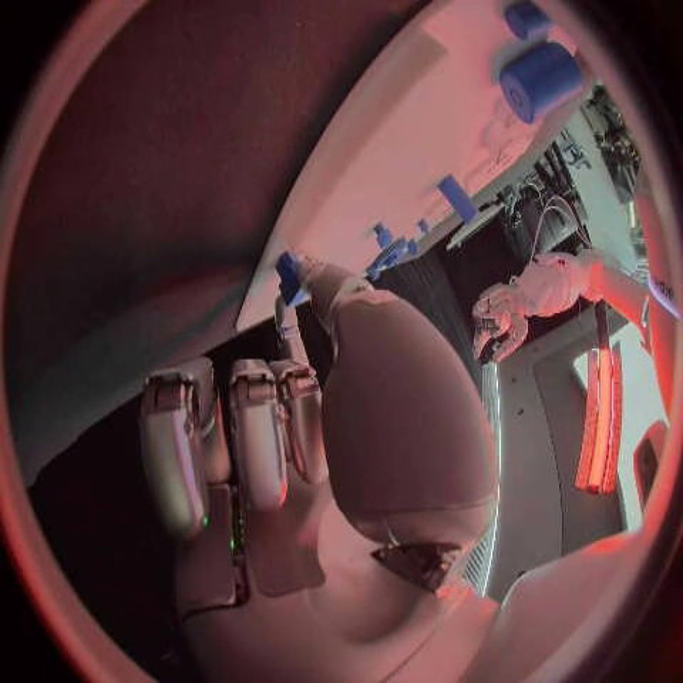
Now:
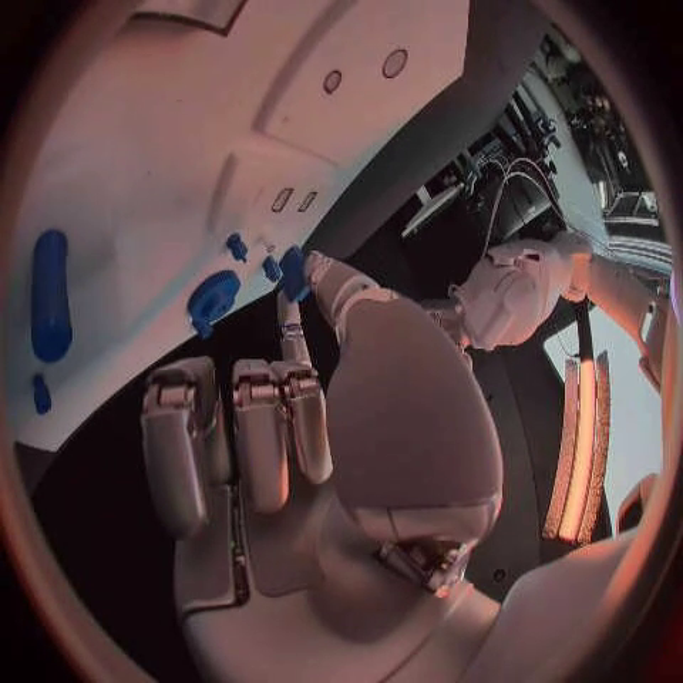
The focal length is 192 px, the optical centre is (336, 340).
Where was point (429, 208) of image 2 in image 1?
[472, 225]
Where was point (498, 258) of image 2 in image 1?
[540, 260]
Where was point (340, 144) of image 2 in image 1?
[474, 187]
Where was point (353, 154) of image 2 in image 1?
[473, 191]
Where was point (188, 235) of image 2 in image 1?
[425, 209]
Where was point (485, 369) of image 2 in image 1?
[518, 383]
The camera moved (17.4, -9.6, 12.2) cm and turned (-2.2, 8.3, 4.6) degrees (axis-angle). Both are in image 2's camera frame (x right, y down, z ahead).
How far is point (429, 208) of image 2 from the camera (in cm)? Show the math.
Same point in image 1: (472, 225)
Lens distortion: too large to triangulate
Estimated depth ≈ 126.2 cm
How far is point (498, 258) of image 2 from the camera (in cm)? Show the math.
Same point in image 1: (540, 260)
Lens distortion: too large to triangulate
Estimated depth ≈ 19.2 cm
